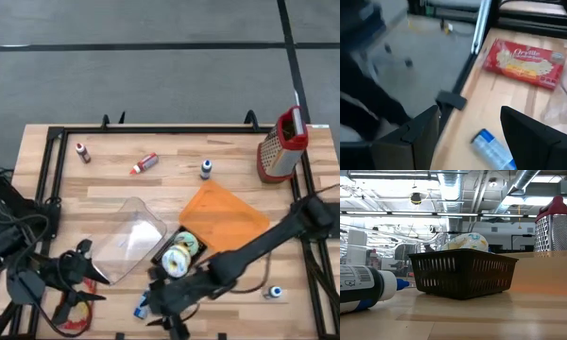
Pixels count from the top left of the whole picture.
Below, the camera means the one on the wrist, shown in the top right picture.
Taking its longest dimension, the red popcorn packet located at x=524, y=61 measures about 158 mm.
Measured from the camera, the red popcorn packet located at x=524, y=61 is 337 mm away.
